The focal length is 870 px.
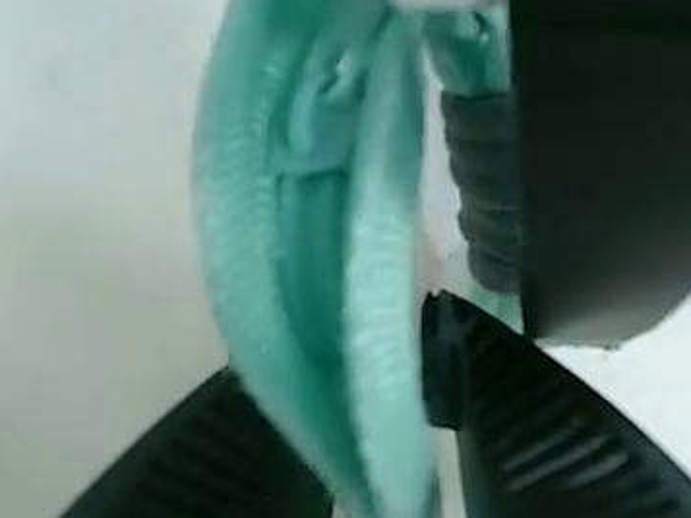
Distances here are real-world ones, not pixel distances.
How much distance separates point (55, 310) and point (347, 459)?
0.17 metres

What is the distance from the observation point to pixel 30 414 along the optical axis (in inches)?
9.37

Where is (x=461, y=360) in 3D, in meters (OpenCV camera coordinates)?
(0.015, 0.014, 0.117)

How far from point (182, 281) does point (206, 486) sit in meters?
0.17

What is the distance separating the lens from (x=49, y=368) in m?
0.24

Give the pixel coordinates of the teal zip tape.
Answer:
(293, 165)

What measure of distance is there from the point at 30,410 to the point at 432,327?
0.486 ft

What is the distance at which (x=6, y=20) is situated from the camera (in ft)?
0.96

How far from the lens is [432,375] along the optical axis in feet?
0.40

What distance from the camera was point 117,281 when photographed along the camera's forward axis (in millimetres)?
261

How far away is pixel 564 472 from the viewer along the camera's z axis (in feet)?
0.30

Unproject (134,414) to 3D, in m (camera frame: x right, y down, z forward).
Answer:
(-0.055, 0.040, 0.245)

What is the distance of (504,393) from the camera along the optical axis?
108 millimetres

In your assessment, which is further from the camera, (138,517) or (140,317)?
(140,317)

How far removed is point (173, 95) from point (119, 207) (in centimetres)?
4.8

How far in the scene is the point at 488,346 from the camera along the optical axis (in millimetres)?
118

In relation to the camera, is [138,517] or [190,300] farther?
[190,300]
